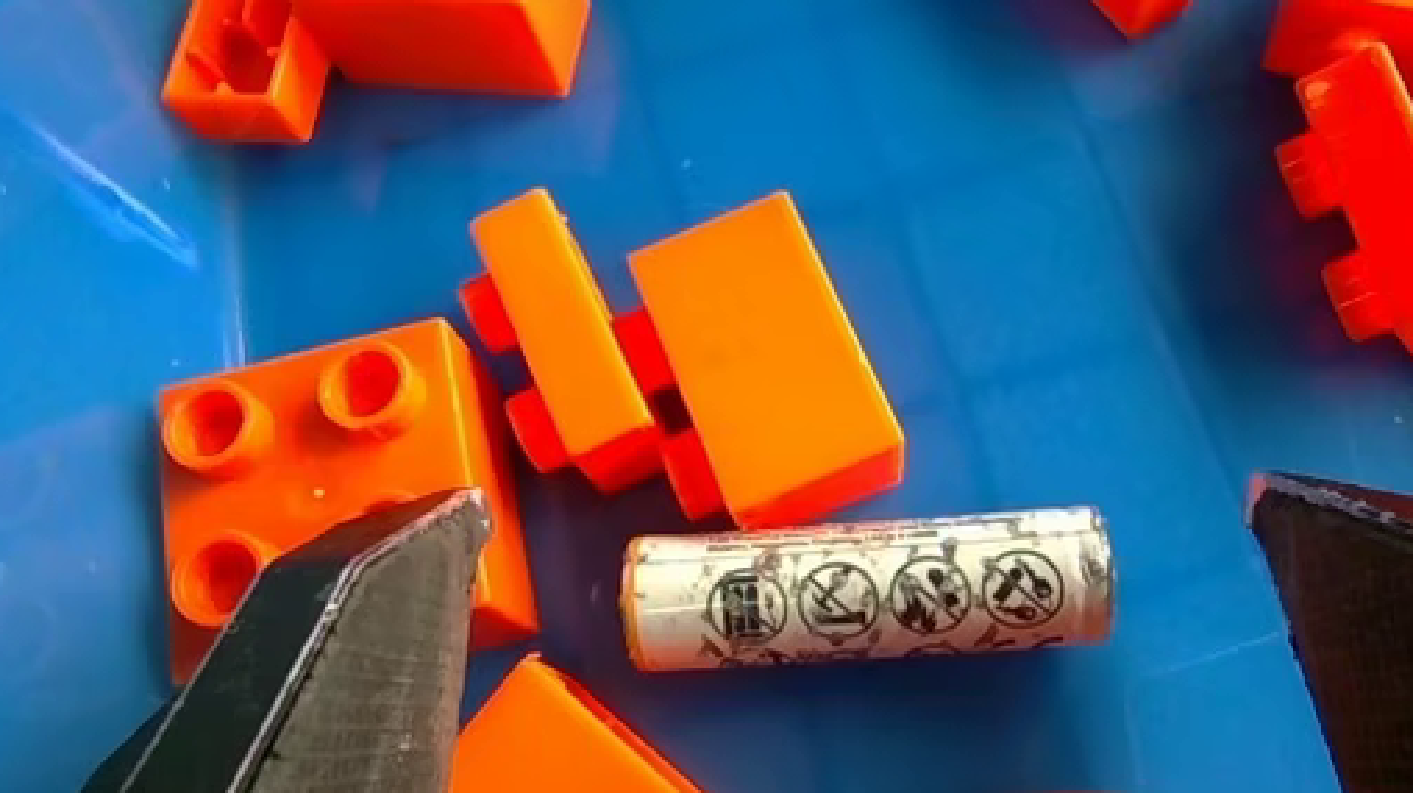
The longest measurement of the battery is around 5 centimetres.
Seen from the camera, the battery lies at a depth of 10 centimetres.
